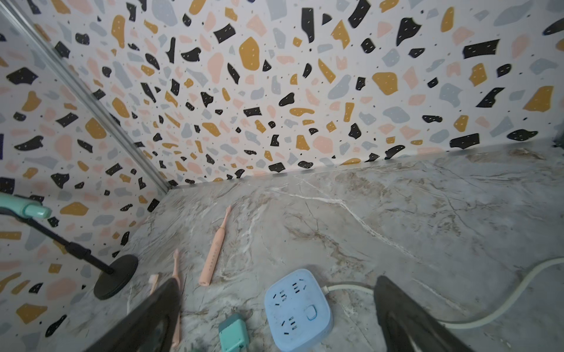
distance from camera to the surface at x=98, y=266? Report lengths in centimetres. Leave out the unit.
51.4
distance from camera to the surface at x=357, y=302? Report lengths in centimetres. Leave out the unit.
31.7
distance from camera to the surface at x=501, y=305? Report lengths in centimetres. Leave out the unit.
26.1
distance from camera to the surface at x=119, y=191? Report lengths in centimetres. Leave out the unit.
71.7
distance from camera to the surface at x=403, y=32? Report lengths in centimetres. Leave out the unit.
38.8
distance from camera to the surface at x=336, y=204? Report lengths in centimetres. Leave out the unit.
47.7
